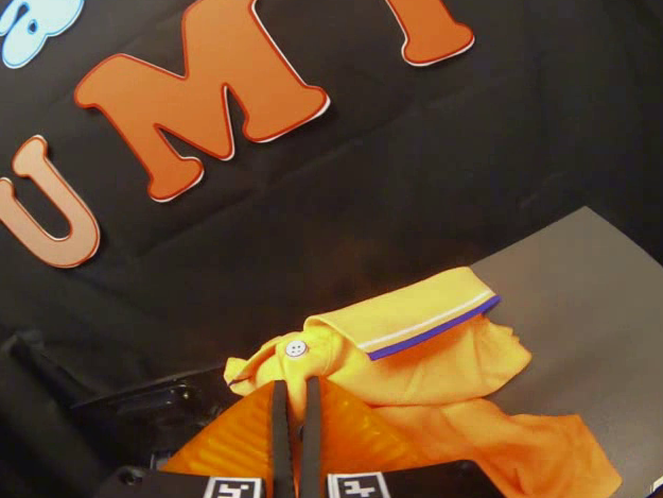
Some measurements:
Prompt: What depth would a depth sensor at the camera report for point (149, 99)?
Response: About 0.492 meters.

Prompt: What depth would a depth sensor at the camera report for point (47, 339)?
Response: About 0.731 meters.

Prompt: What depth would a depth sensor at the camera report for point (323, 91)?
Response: About 0.534 meters.

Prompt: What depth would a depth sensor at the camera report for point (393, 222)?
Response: About 0.706 meters.

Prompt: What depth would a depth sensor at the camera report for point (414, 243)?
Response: About 0.743 meters.

